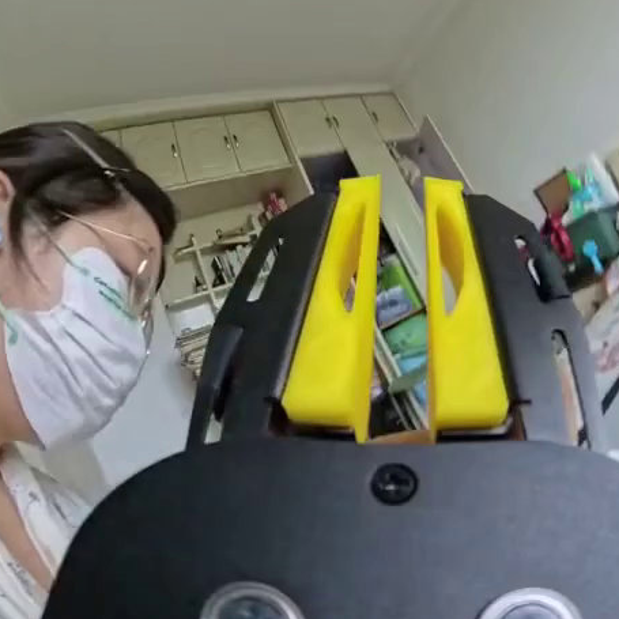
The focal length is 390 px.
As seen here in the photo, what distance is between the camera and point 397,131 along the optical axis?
19.754 ft

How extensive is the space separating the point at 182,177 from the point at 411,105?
13.470 ft

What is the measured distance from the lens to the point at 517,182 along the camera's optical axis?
4.73m

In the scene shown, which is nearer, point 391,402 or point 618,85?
point 618,85

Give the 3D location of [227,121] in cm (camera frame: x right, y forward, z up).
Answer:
(-133.9, 536.0, 271.5)

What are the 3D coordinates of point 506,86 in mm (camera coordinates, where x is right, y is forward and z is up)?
(2699, 4223, 3012)

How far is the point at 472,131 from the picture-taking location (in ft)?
16.61

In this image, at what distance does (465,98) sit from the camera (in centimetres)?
492.2

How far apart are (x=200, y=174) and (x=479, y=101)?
4.25 meters

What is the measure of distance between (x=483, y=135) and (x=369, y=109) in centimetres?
211.4

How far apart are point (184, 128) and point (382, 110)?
3.41 metres

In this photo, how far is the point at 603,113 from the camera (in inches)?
127.02

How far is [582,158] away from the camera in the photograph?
3.71 metres

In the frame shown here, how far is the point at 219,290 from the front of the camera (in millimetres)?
5047

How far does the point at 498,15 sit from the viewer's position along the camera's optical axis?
3.80m

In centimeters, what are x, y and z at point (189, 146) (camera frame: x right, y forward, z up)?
(-179.2, 511.6, 218.7)

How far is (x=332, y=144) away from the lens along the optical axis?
5608mm

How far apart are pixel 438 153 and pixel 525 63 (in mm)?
2189

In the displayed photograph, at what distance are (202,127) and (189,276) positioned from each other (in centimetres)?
217.4

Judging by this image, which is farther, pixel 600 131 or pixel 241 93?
pixel 241 93
